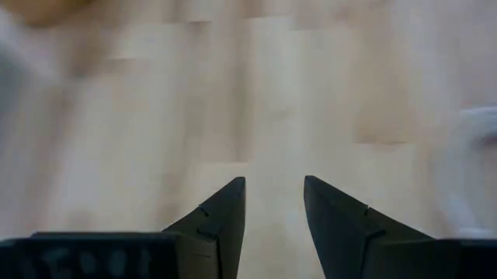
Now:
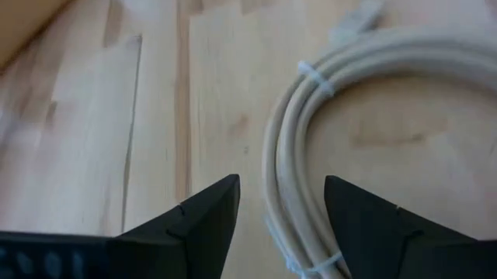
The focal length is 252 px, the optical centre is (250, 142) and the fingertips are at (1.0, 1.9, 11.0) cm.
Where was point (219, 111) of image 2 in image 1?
[269, 100]
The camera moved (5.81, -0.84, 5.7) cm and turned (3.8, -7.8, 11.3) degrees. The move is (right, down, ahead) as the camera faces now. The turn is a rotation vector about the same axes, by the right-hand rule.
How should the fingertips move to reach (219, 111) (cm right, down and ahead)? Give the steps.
Same point in image 1: (269, 100)
Lens distortion: small
Without the rotation = (269, 100) rotated by (-3.8, 7.8, -11.3) degrees = (296, 110)
Shift in x = 296 - 219 = 77 px
Pixels from centre = 296 - 250 = 46 px
Depth = (focal length * move right - pixels from centre * move ahead) / shift = (252 * 5.81 - 46 * 5.7) / 77 = (1464.12 - 262.2) / 77 = 1201.92 / 77 = 15.6 cm
Right of the camera = (x - centre x) * depth / focal length = (219 - 250) * 15.6 / 252 = -1.9 cm
Down from the camera = (y - centre y) * depth / focal length = (111 - 142) * 15.6 / 252 = -1.9 cm
From the fingertips = (right, down, depth) - fingertips = (-1.9, -1.9, 15.6) - (1.0, 1.9, 11.0) = (-2.9, -3.8, 4.6) cm
Between the fingers? no
